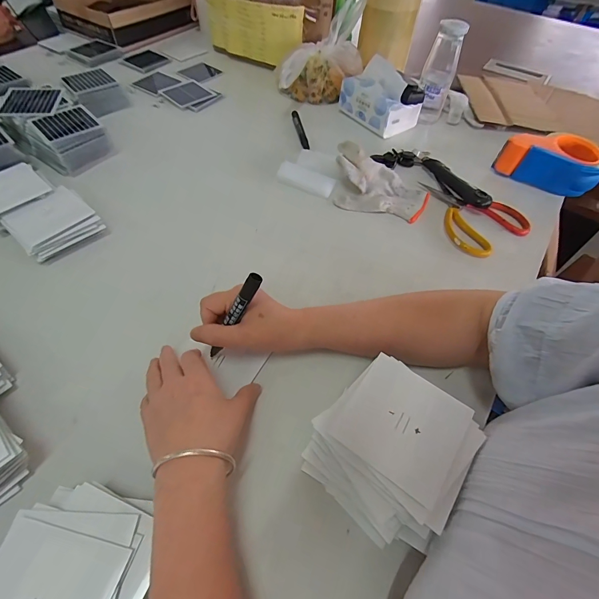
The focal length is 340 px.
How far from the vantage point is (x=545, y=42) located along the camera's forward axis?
1.045 m

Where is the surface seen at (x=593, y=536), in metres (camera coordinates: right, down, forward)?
(0.157, 0.126, 0.183)

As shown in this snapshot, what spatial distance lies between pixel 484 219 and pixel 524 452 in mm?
408

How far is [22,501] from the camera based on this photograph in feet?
0.980

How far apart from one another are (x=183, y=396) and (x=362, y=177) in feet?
1.416

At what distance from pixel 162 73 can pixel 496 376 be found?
0.883 m

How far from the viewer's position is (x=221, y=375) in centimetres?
38.0

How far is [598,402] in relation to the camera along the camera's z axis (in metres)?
0.237

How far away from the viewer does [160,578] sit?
0.221m

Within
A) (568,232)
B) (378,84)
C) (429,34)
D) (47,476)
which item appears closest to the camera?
(47,476)

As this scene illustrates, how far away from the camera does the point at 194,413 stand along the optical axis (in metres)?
0.282

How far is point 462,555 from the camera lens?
224 millimetres

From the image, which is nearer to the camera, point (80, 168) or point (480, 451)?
point (480, 451)

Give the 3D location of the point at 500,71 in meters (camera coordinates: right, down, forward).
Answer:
(0.525, -0.595, 0.895)

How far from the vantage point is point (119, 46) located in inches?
32.16

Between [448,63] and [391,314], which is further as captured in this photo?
[448,63]

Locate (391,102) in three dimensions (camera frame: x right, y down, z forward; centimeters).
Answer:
(16.8, -36.0, 62.8)

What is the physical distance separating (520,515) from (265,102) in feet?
2.576

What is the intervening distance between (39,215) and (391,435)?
20.36 inches

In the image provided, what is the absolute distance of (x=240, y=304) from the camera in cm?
33.2

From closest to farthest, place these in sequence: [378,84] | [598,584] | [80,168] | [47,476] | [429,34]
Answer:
[598,584] < [47,476] < [80,168] < [378,84] < [429,34]

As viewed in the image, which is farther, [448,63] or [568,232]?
[568,232]

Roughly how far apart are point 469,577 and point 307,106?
776mm
